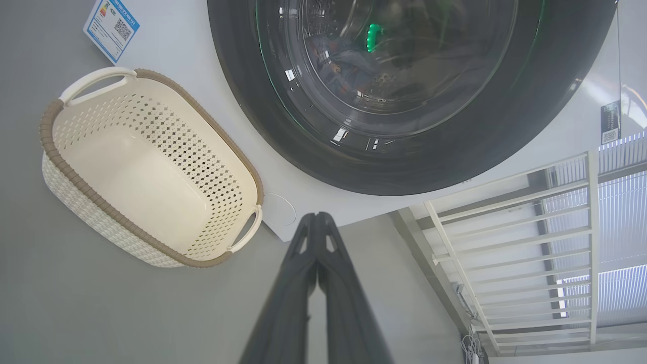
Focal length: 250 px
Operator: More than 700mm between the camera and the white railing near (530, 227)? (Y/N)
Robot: Y
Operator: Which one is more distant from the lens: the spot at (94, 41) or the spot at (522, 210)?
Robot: spot at (522, 210)
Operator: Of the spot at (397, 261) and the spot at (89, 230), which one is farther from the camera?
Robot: spot at (397, 261)
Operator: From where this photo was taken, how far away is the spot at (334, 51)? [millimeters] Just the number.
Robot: 470
